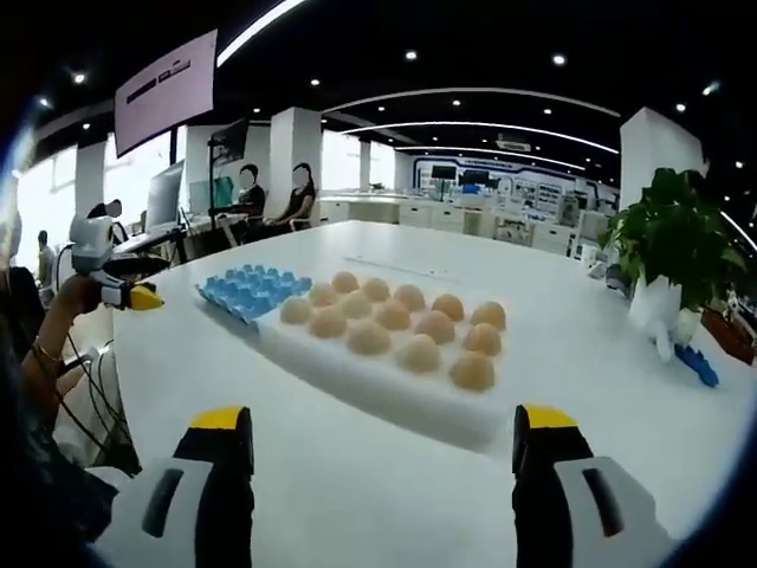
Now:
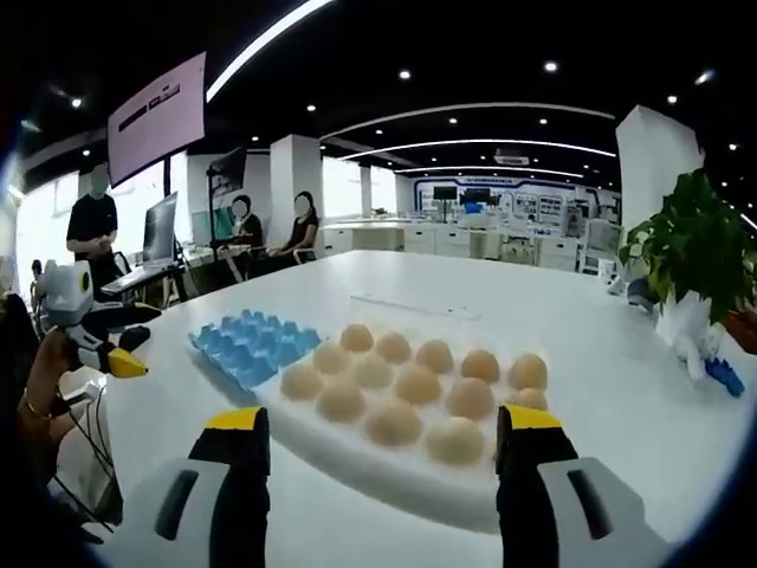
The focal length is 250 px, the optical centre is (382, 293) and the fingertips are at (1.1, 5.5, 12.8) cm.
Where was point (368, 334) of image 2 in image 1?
[354, 279]
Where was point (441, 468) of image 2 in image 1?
[407, 375]
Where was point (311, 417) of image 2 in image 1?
[303, 335]
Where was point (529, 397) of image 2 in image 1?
[483, 331]
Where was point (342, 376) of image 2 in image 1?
[331, 308]
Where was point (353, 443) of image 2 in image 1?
[336, 353]
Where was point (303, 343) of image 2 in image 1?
[299, 288]
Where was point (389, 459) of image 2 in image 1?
[364, 365]
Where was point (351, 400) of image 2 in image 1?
[337, 324]
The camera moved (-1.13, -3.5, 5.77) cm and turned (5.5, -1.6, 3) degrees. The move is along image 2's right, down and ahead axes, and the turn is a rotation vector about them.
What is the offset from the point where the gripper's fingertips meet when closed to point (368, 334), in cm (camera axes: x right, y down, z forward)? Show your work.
In image 1: (354, 279)
Lens distortion: small
Without the rotation = (354, 279) rotated by (-5.5, 1.6, -3) degrees = (361, 304)
Parallax in y = 304 - 334 = -30 px
Pixels from centre = 304 - 293 = 11 px
Depth = (focal length * move down - pixels from centre * move ahead) / parallax = (250 * (-3.5) - 11 * 5.77) / (-30) = (-875 - 63.47) / (-30) = -938.47 / (-30) = 31.3 cm
Right of the camera = (x - centre x) * depth / focal length = (368 - 382) * 31.3 / 250 = -1.8 cm
Down from the camera = (y - centre y) * depth / focal length = (334 - 293) * 31.3 / 250 = 5.1 cm
Offset = (right, down, depth) - fingertips = (-1.8, 5.1, 31.3) - (1.1, 5.5, 12.8) = (-2.9, -0.4, 18.5) cm
Would the fingertips close on that exact spot? no
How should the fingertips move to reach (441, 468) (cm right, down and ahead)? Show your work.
In image 1: (407, 375)
Lens distortion: too large to triangulate
Depth by eye: about 14.4 cm
Right of the camera: about 4.2 cm
Down from the camera: about 12.5 cm
Offset = (right, down, depth) - fingertips = (4.2, 12.5, 14.4) - (1.1, 5.5, 12.8) = (3.1, 7.0, 1.6) cm
Would the fingertips close on that exact spot? no
